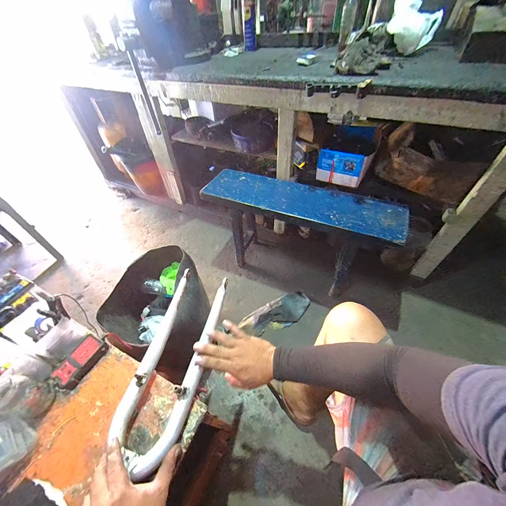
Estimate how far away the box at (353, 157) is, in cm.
104.1
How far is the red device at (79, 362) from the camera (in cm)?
51.8
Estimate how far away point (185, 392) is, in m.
0.47
